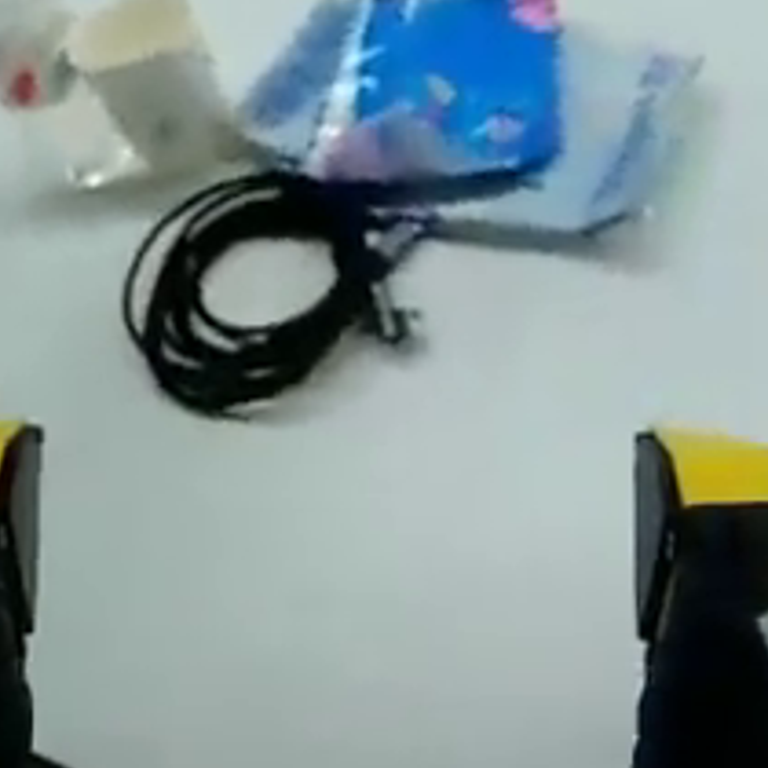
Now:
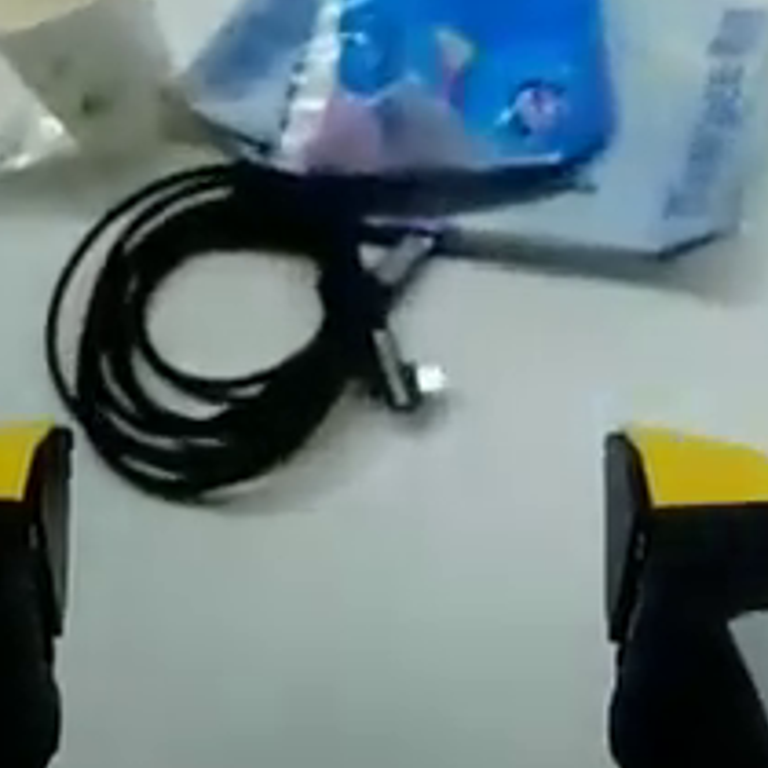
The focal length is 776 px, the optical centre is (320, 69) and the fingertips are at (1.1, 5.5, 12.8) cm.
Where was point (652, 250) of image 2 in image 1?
[577, 228]
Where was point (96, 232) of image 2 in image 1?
[164, 224]
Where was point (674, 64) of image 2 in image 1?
[610, 95]
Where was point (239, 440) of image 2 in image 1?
[265, 370]
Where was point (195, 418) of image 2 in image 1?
[233, 353]
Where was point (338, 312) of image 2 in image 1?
[347, 277]
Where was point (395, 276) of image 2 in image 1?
[392, 251]
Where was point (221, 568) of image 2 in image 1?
[247, 463]
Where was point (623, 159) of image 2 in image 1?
[565, 165]
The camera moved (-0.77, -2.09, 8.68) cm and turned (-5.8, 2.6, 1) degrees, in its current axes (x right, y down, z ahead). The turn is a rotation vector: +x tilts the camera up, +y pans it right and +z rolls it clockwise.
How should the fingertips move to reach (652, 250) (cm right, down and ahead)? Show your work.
In image 1: (577, 228)
Lens distortion: too large to triangulate
Depth by eye ~ 19.8 cm
Right of the camera ~ 9.3 cm
Down from the camera ~ 5.0 cm
Offset = (right, down, depth) - fingertips = (9.3, 5.0, 19.8) - (1.1, 5.5, 12.8) = (8.2, -0.5, 7.0) cm
If I closed now, would that point be between the fingertips? no
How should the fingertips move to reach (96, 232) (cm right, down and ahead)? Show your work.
In image 1: (164, 224)
Lens distortion: small
Without the rotation = (164, 224) rotated by (5.8, -2.6, -1) degrees = (132, 148)
Shift in y = 148 - 232 = -84 px
Pixels from centre = 148 - 69 = 79 px
Depth = (focal length * move down - pixels from centre * move ahead) / shift = (776 * (-2.09) - 79 * 8.68) / (-84) = (-1621.84 - 685.72) / (-84) = -2307.56 / (-84) = 27.5 cm
Right of the camera ~ -8.3 cm
Down from the camera ~ 6.0 cm
Offset = (right, down, depth) - fingertips = (-8.3, 6.0, 27.5) - (1.1, 5.5, 12.8) = (-9.4, 0.5, 14.7) cm
If I closed now, would that point be between the fingertips? no
